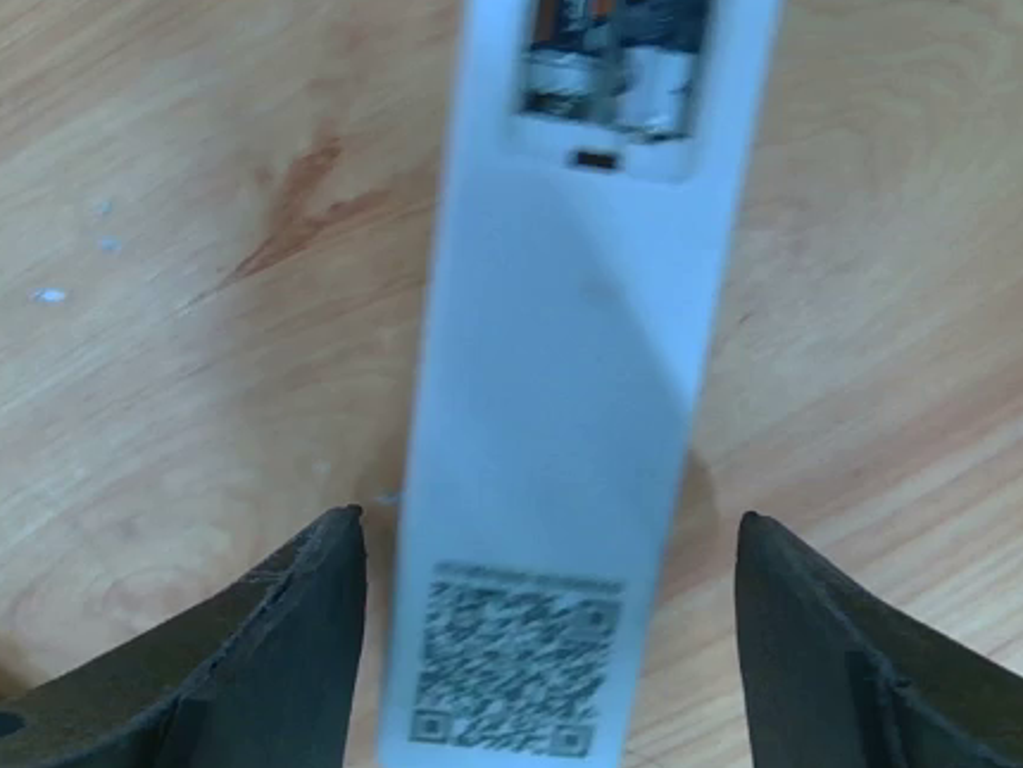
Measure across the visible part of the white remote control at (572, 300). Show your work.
Actual span ≈ 3.4 cm
Endpoints: (429, 281), (714, 319)
Apparent span = √((714 − 429)² + (319 − 281)²) = 288 px
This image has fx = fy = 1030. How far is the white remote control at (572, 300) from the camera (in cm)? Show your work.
Distance = focal length × actual span / apparent span = 1030 × 3.4 / 288 = 12.2 cm
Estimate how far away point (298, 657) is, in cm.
10.6
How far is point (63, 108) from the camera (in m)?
0.131
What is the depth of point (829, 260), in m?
0.151
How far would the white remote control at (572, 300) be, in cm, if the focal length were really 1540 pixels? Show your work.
Distance = focal length × actual span / apparent span = 1540 × 3.4 / 288 = 18.2 cm
